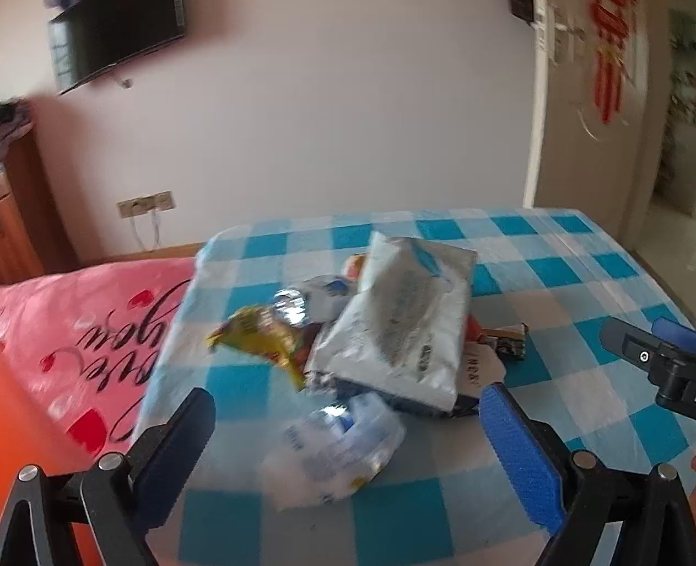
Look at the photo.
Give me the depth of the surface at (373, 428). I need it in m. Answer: 0.189 meters
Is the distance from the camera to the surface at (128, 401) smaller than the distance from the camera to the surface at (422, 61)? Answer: Yes
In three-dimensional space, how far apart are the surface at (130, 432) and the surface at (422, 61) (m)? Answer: 1.445 meters
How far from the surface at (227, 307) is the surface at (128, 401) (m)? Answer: 0.211 meters
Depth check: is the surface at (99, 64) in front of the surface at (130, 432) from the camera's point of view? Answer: No
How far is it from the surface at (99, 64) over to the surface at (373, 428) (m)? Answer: 1.669 meters
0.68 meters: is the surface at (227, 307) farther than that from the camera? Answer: No
